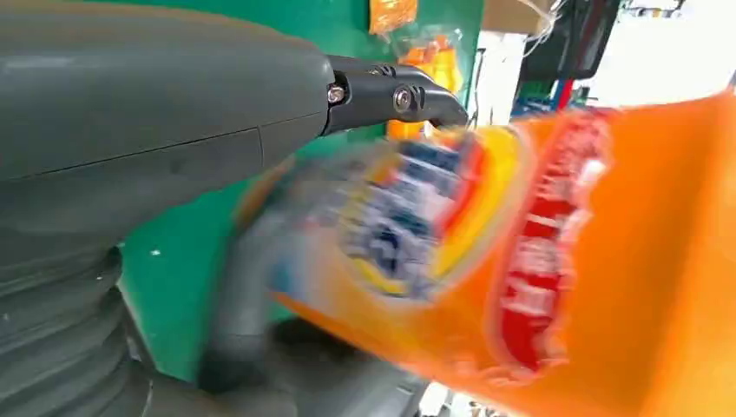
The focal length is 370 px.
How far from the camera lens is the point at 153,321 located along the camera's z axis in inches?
12.78

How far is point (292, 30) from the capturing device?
1.171 ft
